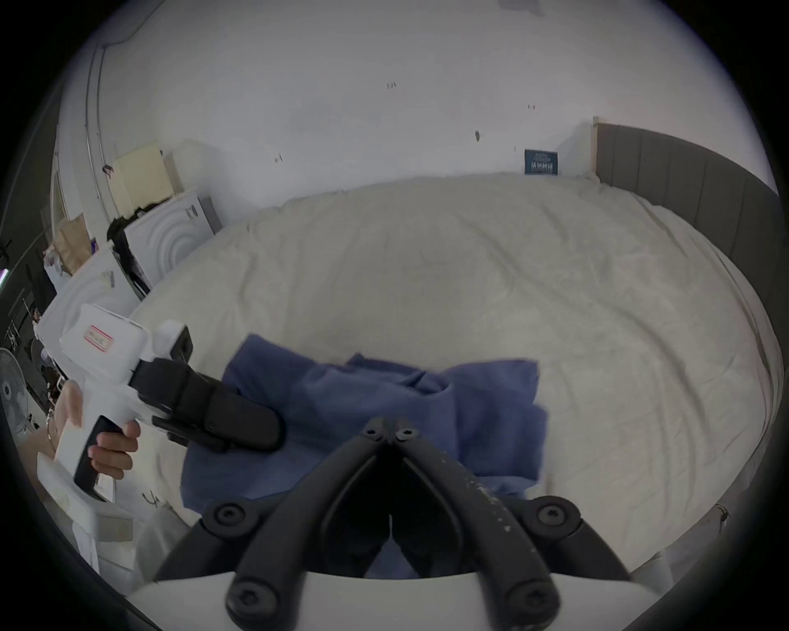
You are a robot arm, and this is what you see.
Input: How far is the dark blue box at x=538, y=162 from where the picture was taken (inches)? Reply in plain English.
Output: The estimated depth of the dark blue box at x=538, y=162 from the camera is 32 in.
